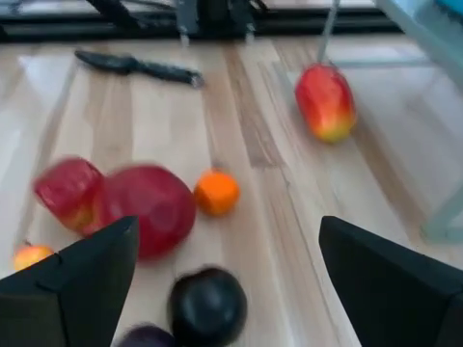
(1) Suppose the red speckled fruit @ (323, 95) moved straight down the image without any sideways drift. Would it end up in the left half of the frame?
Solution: no
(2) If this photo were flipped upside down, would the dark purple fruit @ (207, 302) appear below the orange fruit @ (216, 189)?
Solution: no
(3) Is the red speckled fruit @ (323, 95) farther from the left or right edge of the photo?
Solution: left
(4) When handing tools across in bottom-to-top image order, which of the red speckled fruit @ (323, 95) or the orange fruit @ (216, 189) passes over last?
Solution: the red speckled fruit
